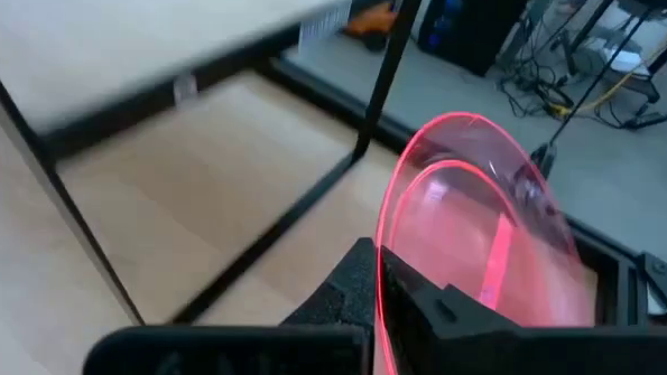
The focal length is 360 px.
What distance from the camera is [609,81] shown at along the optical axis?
228.0 cm

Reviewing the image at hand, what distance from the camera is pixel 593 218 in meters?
1.53

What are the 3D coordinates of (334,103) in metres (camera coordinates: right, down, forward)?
(0.001, -0.075, 0.326)

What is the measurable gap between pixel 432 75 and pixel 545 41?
2.750 feet

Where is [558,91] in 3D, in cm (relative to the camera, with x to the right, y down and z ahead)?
(132.1, -56.5, 210.3)

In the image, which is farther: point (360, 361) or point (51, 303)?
point (51, 303)

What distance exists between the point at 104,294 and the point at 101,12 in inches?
5.99

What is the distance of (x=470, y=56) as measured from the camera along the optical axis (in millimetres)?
2102

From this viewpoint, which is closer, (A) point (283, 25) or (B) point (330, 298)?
(B) point (330, 298)

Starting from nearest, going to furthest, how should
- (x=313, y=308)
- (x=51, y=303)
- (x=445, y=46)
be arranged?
(x=313, y=308) → (x=51, y=303) → (x=445, y=46)

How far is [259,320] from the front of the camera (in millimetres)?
200

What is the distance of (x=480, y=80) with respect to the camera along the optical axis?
211.7 cm

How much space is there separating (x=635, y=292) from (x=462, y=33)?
211.4 cm

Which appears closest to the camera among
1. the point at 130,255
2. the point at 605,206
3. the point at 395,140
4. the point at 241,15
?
the point at 241,15

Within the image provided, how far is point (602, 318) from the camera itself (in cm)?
23.9

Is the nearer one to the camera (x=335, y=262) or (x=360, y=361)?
(x=360, y=361)

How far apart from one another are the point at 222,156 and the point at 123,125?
0.623 feet

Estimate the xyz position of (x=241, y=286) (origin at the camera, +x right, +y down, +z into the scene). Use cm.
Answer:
(-5.4, 5.8, 21.1)

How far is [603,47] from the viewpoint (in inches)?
93.33

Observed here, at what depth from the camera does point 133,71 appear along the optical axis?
87 mm

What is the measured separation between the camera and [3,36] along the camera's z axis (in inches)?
3.35

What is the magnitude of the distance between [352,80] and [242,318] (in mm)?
1747
